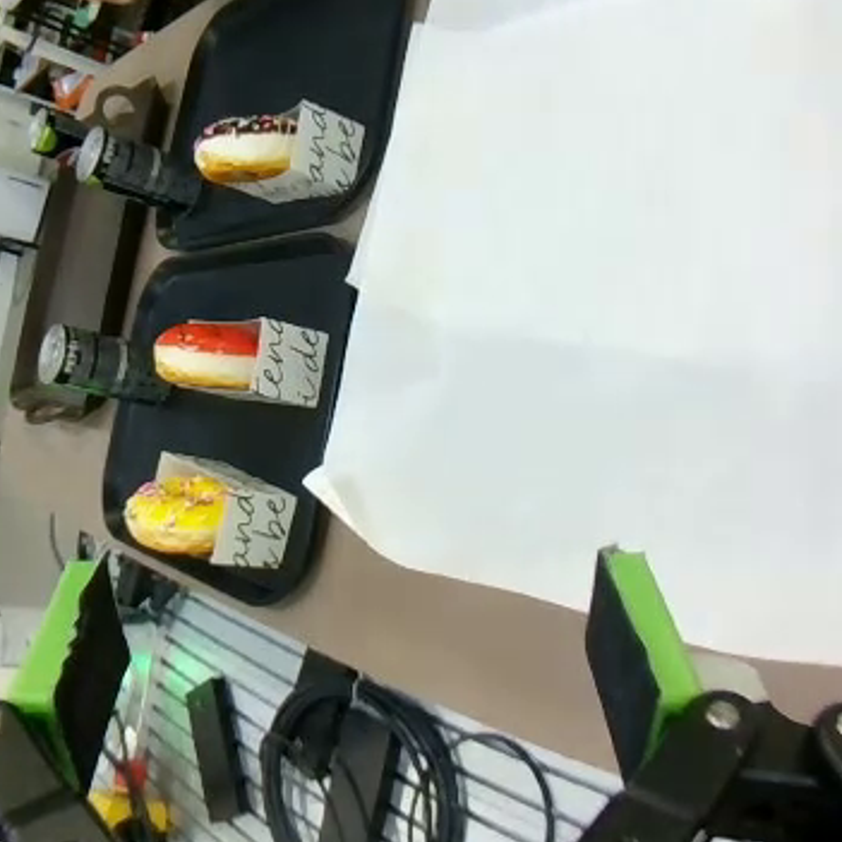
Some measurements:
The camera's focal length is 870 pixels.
Query: Would the NumPy slice img[:, img.shape[1] // 2:] include the part of the white paper located at [641, 207]?
Result: yes
Query: If you kept only the pixel columns with index above width / 2, would the part of the white paper located at [641, 207] still be visible?
Result: yes
